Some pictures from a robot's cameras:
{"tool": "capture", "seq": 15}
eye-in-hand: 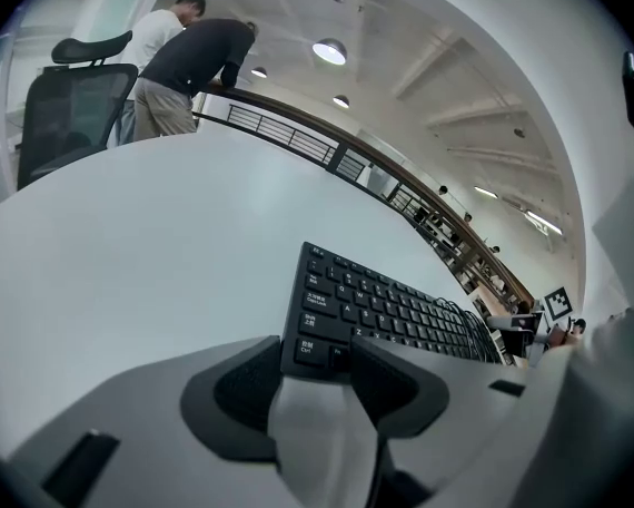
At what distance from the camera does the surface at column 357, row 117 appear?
around 363.6cm
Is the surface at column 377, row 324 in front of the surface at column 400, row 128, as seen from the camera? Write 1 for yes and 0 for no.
1
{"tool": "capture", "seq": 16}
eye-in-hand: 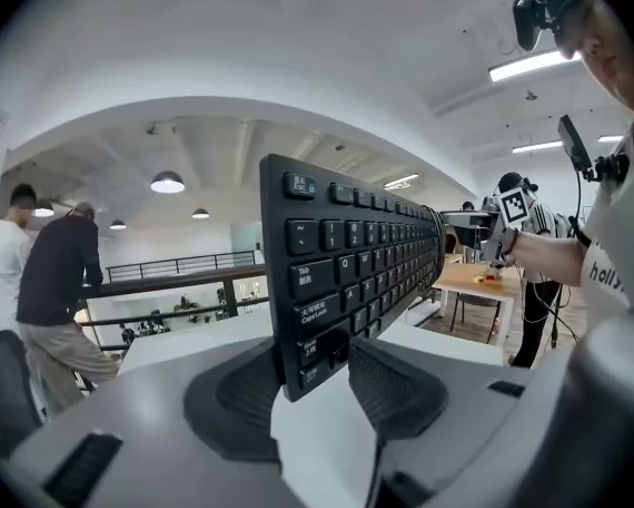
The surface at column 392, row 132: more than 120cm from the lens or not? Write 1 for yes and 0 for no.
1
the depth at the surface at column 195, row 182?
around 366.6cm
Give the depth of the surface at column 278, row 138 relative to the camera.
around 295.3cm
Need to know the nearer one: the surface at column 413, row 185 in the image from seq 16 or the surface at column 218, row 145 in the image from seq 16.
the surface at column 218, row 145 in the image from seq 16
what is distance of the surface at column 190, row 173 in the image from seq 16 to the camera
around 327.8cm
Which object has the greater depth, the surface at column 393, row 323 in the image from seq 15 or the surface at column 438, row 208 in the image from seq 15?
the surface at column 438, row 208 in the image from seq 15
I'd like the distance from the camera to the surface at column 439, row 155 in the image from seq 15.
around 352.1cm
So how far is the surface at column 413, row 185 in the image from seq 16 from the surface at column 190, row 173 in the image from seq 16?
around 577.2cm
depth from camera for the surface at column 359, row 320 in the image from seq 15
around 11.6cm
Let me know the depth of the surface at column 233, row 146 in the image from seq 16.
around 289.4cm
